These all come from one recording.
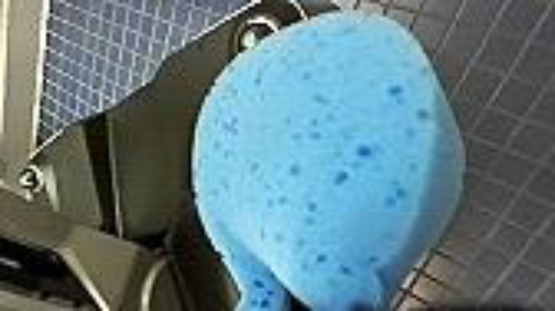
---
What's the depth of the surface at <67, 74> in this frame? Approximately 0.915 m
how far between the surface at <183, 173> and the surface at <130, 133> Approximately 0.173 m
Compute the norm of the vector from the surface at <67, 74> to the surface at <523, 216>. Approximately 1.209 m
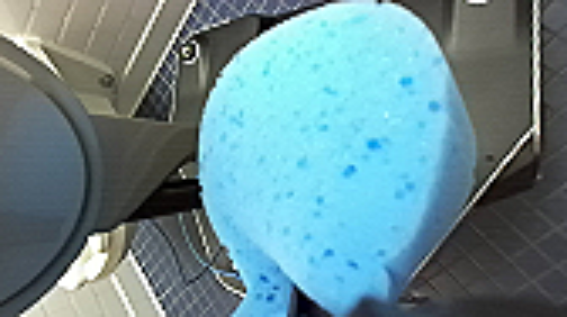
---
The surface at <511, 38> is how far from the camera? Approximately 0.365 m
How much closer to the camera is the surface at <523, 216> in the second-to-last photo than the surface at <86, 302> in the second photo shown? 0.584 m
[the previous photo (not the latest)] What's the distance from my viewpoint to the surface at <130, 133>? Approximately 0.485 m
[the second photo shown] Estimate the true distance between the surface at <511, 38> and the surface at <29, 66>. Approximately 0.480 m
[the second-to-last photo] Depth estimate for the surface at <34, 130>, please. Approximately 1.048 m
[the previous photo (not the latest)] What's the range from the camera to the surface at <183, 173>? Approximately 0.378 m
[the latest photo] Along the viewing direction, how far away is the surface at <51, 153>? Approximately 0.132 m
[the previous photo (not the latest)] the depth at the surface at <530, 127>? Approximately 0.445 m
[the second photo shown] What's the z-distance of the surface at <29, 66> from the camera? Approximately 0.131 m
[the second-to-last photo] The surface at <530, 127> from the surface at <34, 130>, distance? Approximately 1.403 m
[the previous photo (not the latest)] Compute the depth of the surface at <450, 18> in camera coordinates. Approximately 0.456 m
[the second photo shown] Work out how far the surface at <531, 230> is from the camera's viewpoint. Approximately 0.557 m
